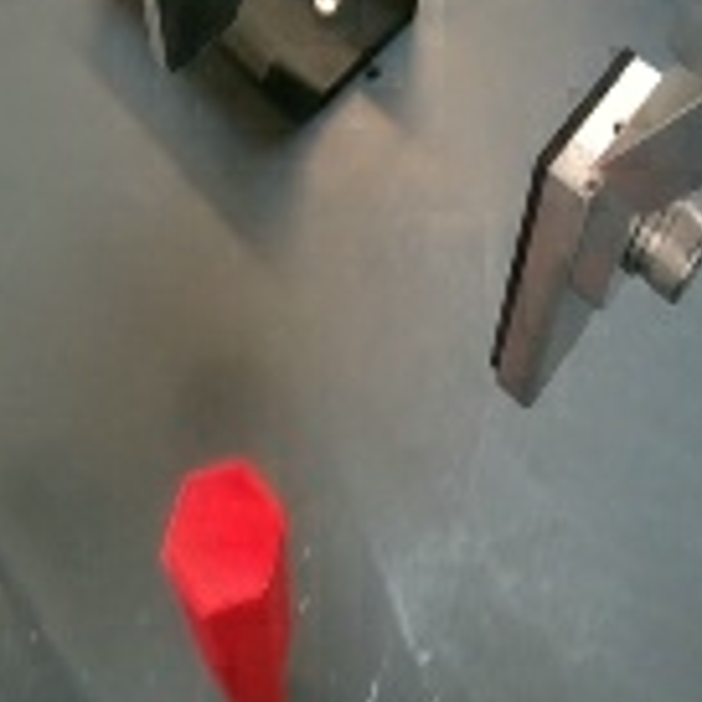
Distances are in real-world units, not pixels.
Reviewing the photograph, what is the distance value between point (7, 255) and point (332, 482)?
138 millimetres

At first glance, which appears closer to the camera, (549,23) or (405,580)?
(405,580)

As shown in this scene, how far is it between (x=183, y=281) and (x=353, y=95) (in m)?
0.093

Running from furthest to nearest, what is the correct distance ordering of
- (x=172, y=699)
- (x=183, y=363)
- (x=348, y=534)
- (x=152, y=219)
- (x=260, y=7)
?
(x=260, y=7)
(x=152, y=219)
(x=183, y=363)
(x=348, y=534)
(x=172, y=699)

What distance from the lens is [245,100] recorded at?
0.324 meters

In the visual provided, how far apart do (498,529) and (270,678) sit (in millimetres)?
95

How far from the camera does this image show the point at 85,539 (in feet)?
0.824

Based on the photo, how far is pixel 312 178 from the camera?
310 mm

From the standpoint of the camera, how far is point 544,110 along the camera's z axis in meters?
0.327

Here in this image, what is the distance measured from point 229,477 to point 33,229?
7.11 inches

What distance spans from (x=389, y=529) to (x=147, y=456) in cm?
8.1

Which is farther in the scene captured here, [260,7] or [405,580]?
[260,7]

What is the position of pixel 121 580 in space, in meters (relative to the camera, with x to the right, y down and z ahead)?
(-0.071, 0.053, 0.247)

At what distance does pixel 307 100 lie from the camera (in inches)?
12.37

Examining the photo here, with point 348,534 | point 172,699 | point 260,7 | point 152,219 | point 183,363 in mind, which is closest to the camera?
point 172,699

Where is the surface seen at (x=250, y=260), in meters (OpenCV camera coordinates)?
(-0.037, -0.025, 0.294)

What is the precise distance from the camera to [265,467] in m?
0.264

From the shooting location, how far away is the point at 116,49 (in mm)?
333

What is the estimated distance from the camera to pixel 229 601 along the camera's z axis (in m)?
0.144

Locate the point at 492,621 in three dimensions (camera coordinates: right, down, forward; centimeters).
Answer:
(4.3, 6.1, 24.7)

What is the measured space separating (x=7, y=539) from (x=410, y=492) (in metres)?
0.129

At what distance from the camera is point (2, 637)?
222mm

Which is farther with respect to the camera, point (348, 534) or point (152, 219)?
point (152, 219)
